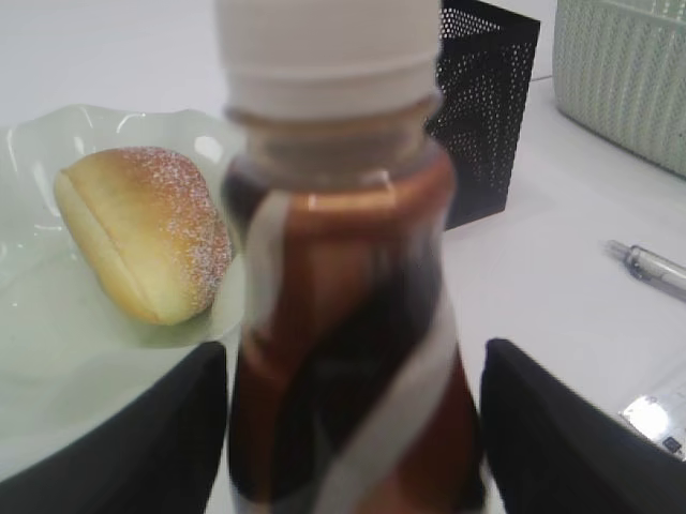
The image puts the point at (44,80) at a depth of 476 millimetres.
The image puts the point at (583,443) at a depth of 77 millimetres.
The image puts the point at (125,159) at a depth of 245 millimetres.
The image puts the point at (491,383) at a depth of 108 millimetres.
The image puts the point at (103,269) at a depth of 221 millimetres.
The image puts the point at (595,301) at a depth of 251 millimetres.
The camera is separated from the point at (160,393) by 93 millimetres.
